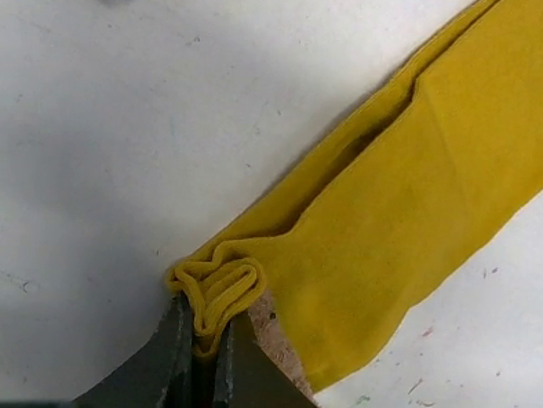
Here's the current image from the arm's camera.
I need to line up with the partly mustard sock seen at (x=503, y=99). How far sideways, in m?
0.097 metres to the right
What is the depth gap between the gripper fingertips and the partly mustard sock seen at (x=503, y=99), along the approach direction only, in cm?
~7.7 centimetres
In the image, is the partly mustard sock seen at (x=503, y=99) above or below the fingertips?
above
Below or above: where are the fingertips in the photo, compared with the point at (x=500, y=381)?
above
